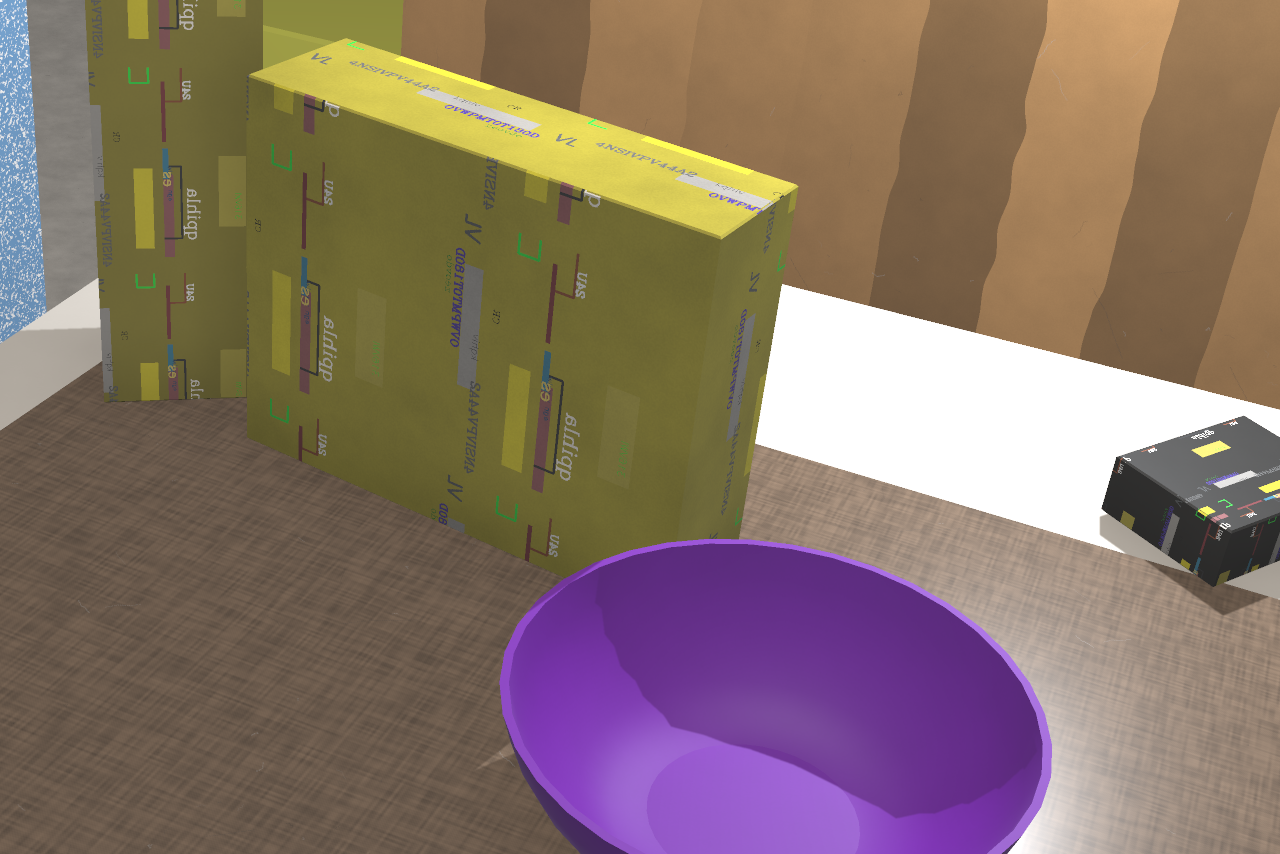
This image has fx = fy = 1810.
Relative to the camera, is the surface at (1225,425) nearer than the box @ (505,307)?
no
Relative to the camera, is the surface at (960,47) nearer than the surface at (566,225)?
no
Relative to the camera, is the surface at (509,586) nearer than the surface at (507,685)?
no
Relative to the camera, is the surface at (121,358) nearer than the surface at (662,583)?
no
